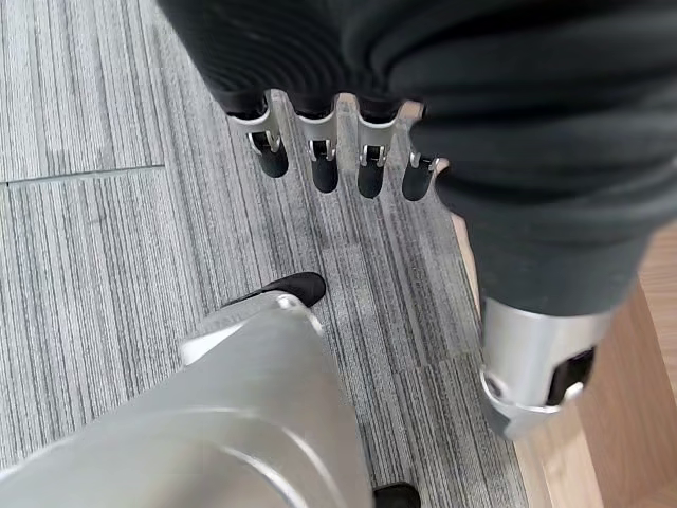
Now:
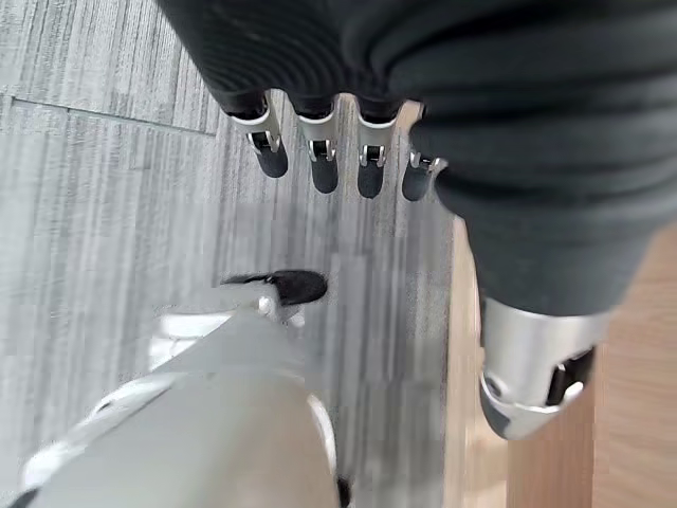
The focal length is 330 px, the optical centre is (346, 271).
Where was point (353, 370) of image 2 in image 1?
[381, 364]
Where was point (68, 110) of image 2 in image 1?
[7, 184]
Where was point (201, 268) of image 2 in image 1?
[189, 304]
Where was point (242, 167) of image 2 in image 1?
[202, 189]
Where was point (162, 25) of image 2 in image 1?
[79, 72]
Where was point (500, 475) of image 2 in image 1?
[574, 430]
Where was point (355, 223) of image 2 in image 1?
[337, 211]
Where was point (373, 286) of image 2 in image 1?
[376, 270]
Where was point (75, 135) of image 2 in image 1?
[21, 207]
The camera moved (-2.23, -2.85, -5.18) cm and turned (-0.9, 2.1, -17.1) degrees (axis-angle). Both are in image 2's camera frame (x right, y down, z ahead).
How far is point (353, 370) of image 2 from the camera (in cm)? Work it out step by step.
Same point in image 1: (381, 364)
Lens distortion: small
Without the rotation = (381, 364) rotated by (0.9, -2.1, 17.1) degrees = (341, 363)
Disparity in x = 341 - 353 = -12 px
Pixels from centre = 341 - 346 = -5 px
Depth = (focal length · move right - pixels from centre · move ahead) / disparity = (330 · (-2.23) - (-5) · (-5.18)) / (-12) = (-735.9 - 25.9) / (-12) = -761.8 / (-12) = 63.5 cm
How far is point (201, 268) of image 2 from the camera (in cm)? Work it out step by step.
Same point in image 1: (189, 304)
Lens distortion: small
Without the rotation = (189, 304) rotated by (0.9, -2.1, 17.1) degrees = (172, 249)
Disparity in x = 172 - 201 = -29 px
Pixels from centre = 172 - 346 = -174 px
Depth = (focal length · move right - pixels from centre · move ahead) / disparity = (330 · (-2.23) - (-174) · (-5.18)) / (-29) = (-735.9 - 901.32) / (-29) = -1637.22 / (-29) = 56.5 cm
